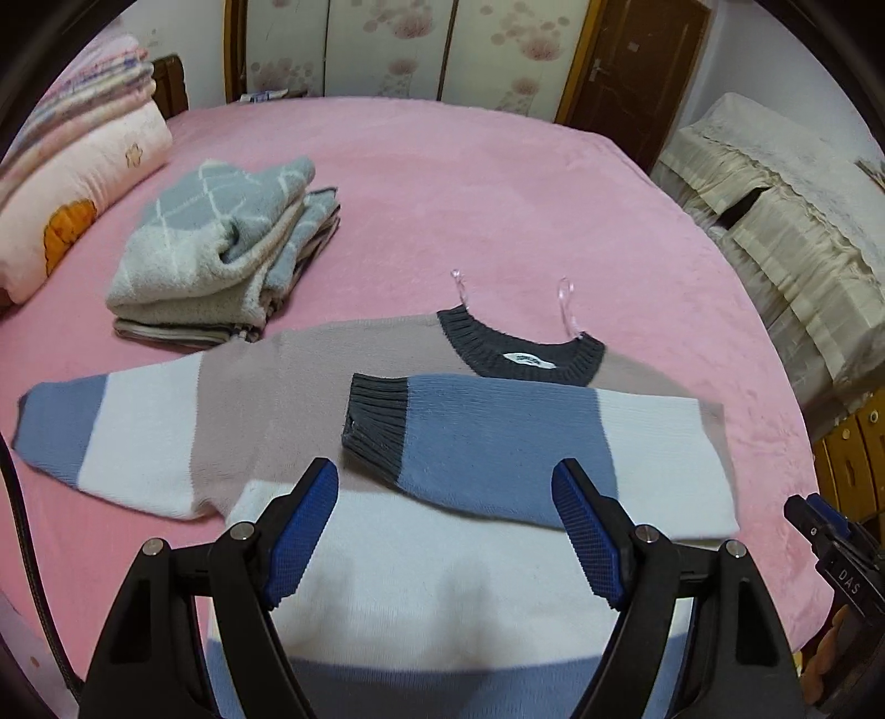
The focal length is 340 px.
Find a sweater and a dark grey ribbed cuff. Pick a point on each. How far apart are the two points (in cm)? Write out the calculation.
Sweater: pixel (419, 610), depth ≈ 18.3 cm
Dark grey ribbed cuff: pixel (373, 435), depth ≈ 23.7 cm
Difference across the image ≈ 11.5 cm
Depth difference = 23.7 − 18.3 = 5.4 cm
Distance = √(difference across the image² + depth difference²) = √(11.5² + 5.4²) = 12.7 cm
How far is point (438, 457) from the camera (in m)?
0.240
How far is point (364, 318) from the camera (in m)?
0.325
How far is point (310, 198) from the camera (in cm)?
35.0
